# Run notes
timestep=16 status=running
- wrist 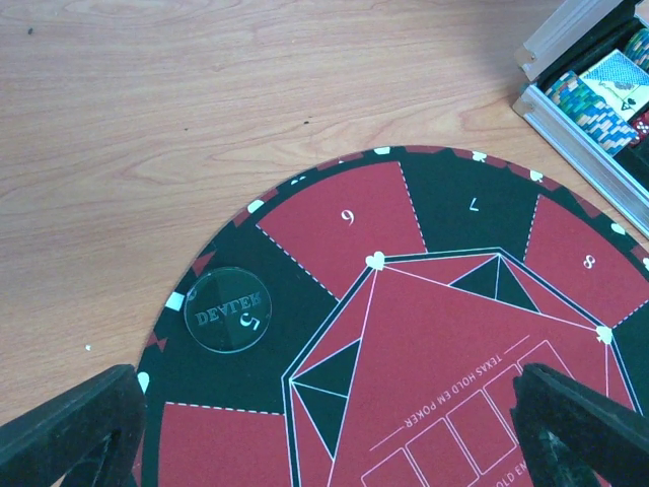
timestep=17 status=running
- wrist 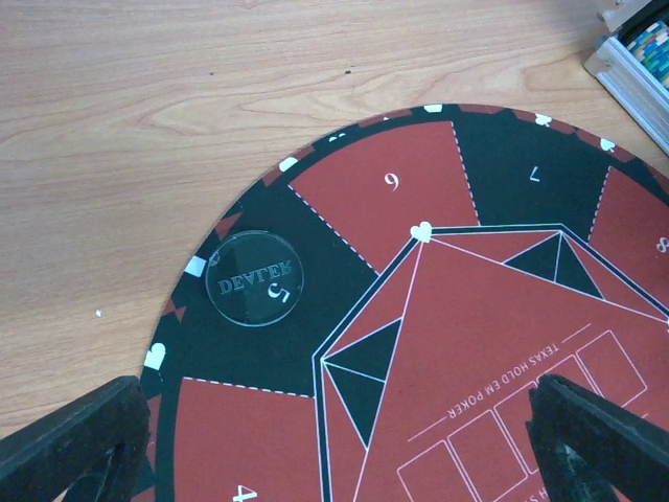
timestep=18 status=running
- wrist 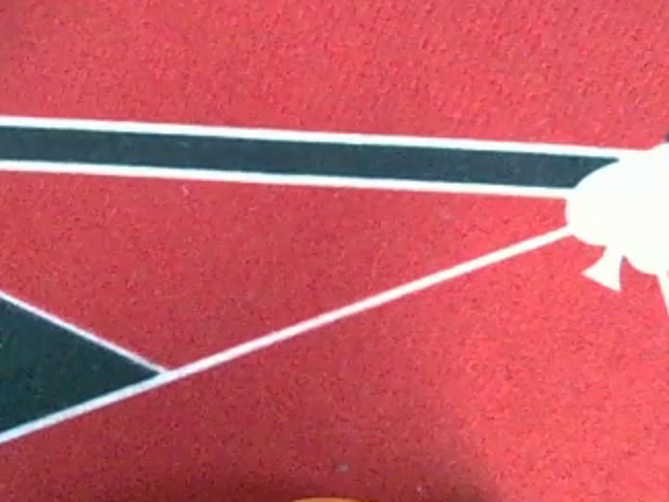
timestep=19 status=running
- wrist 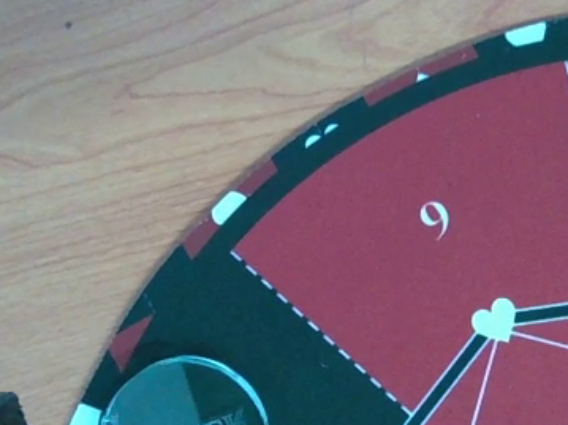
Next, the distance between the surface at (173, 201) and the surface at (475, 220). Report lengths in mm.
111 millimeters
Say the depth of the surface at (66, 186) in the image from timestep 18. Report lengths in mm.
92 millimeters
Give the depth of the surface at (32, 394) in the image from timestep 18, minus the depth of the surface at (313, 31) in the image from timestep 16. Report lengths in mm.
-309 millimeters
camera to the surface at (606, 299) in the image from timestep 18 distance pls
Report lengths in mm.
100 millimeters
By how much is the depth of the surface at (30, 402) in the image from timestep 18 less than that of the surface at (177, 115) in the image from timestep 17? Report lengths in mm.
197 millimeters
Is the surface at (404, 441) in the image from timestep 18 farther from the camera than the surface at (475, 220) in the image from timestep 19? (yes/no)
no
